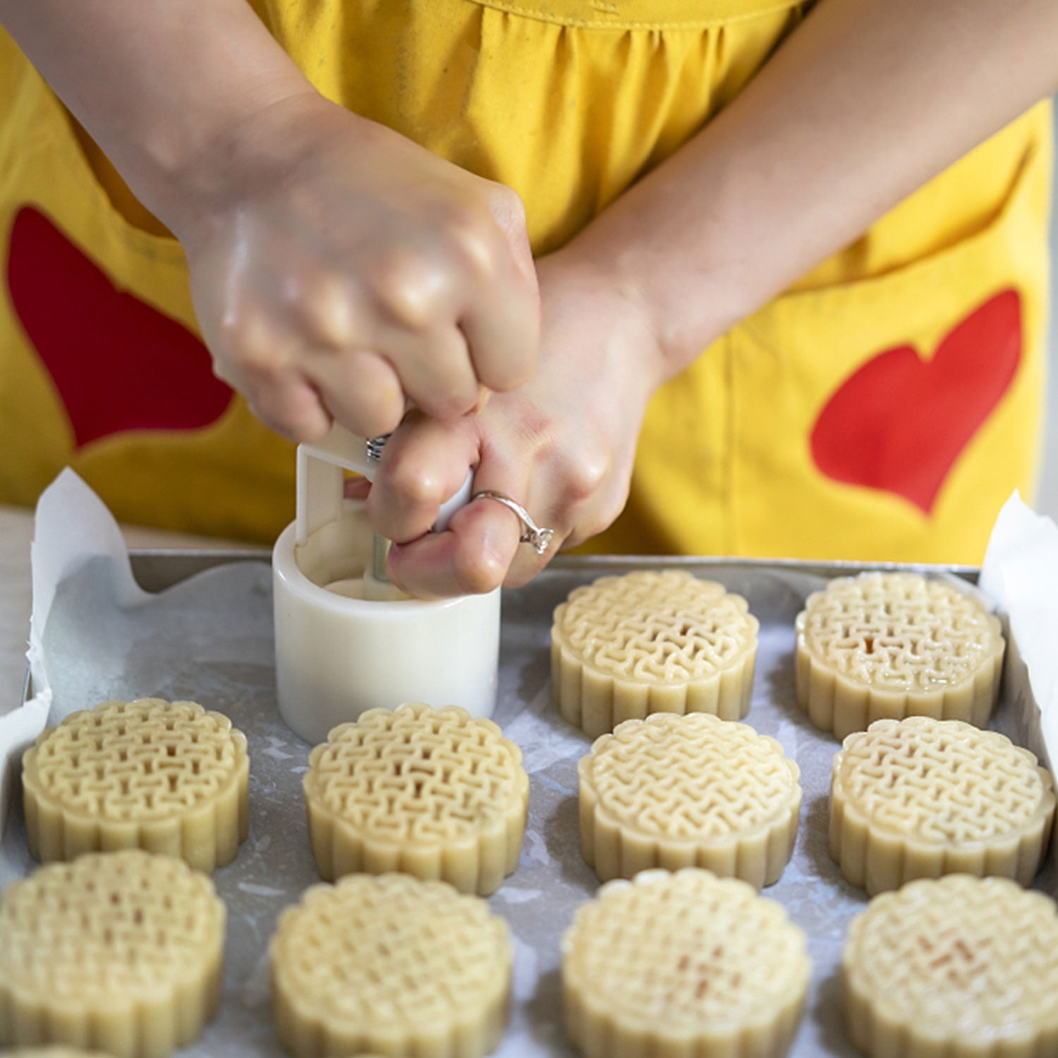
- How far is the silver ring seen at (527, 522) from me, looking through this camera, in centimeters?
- Looks like 55.7cm.
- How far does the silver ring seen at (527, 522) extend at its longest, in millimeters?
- close to 23mm
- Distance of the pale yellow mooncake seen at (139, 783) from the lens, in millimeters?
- Depth: 536mm.
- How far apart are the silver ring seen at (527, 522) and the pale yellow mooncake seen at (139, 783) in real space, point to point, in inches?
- My estimate is 4.8in.
